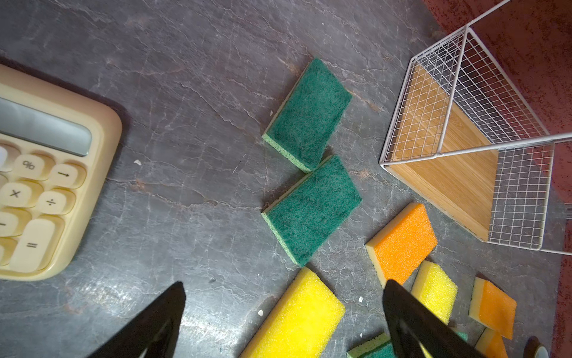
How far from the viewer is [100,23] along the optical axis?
18.1cm

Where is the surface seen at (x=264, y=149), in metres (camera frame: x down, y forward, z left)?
(-0.031, 0.236, 0.023)

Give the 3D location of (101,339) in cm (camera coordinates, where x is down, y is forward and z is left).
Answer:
(12.6, 16.7, 15.2)

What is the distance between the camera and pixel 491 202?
407 millimetres

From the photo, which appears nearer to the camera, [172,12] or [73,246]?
[73,246]

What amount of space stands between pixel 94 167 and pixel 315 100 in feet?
0.72

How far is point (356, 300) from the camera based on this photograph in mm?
275

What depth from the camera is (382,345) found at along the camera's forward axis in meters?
0.27

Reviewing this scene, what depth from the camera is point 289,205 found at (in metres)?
0.22

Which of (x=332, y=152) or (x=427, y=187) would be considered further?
(x=427, y=187)

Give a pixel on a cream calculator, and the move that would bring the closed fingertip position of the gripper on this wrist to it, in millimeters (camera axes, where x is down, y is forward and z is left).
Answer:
(46, 173), offset (-54, 50, 169)

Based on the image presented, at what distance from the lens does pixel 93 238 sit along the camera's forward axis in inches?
6.66

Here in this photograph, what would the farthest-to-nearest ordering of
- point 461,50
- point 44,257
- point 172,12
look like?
point 461,50 → point 172,12 → point 44,257

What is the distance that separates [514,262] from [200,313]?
65.7 centimetres

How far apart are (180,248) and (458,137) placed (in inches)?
19.01

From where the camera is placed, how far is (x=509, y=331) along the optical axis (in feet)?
1.28

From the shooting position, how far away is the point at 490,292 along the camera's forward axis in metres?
0.37

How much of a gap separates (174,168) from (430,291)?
15.03 inches
